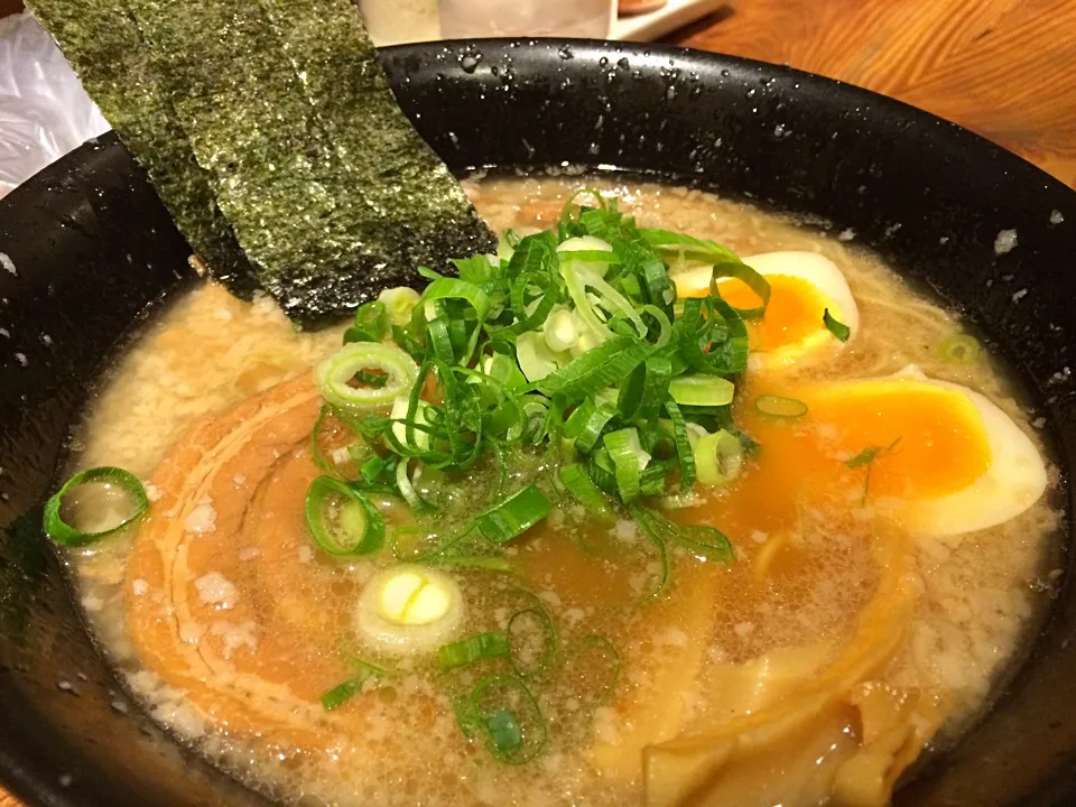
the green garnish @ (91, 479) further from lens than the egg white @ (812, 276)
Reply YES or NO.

NO.

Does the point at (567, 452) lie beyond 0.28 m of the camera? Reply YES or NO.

NO.

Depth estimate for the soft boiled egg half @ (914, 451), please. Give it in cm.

21.8 cm.

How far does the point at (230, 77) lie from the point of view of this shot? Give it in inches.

9.2 in.

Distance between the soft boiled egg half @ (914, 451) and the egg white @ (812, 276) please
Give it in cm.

4.6 cm.

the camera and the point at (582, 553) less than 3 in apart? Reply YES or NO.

NO.

